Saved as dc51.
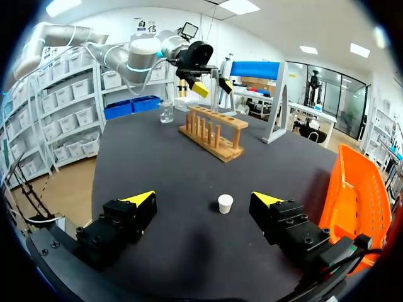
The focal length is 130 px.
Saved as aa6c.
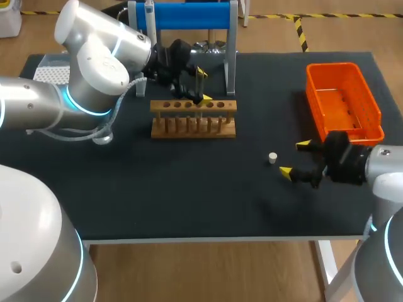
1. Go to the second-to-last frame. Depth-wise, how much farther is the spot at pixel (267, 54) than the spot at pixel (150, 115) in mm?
2804
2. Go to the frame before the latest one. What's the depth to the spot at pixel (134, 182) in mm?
232
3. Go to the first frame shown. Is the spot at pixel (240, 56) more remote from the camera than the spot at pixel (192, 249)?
yes
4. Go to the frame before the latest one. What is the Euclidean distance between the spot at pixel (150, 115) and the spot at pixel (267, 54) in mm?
4901
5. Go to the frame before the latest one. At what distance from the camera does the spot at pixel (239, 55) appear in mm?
2910
